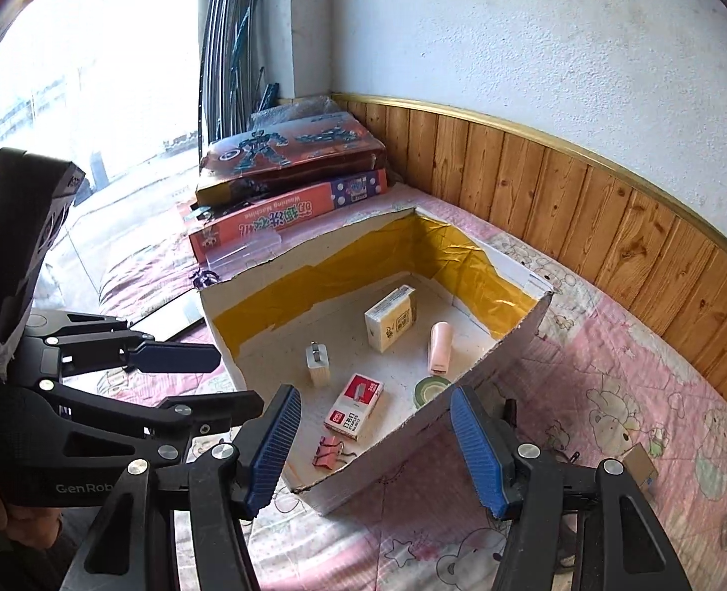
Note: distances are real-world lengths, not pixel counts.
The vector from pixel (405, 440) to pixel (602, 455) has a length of 0.26m.
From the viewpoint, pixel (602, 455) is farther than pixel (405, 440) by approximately 0.03m.
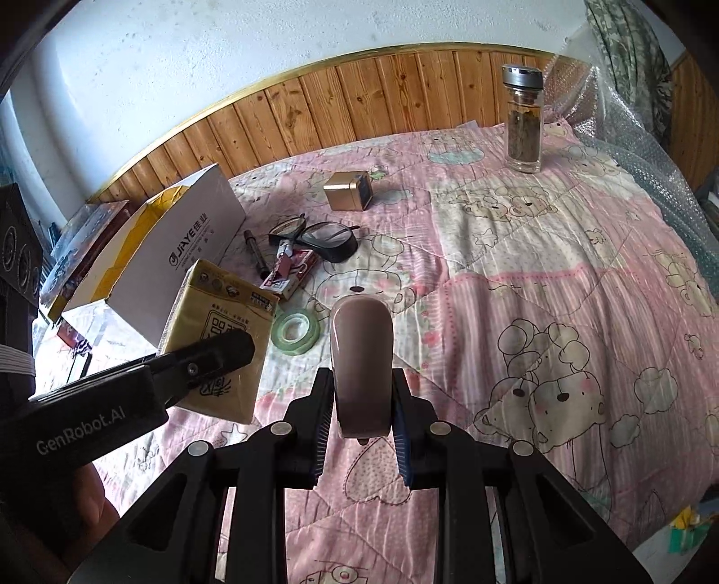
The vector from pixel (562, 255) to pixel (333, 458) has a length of 0.30m.
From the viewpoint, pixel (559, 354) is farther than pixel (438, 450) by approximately 0.11m.
